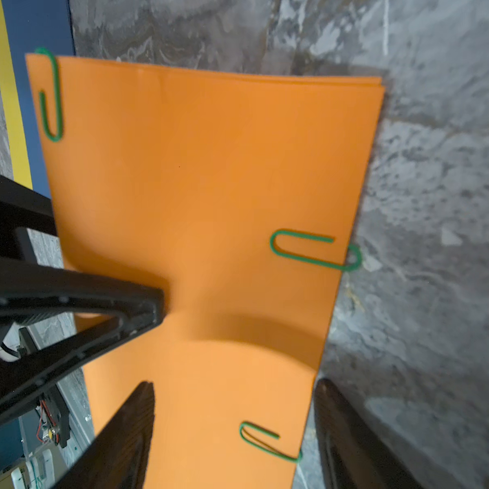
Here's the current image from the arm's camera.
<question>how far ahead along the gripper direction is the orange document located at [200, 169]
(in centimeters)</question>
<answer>approximately 3.0 centimeters</answer>
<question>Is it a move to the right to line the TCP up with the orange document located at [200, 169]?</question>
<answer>no</answer>
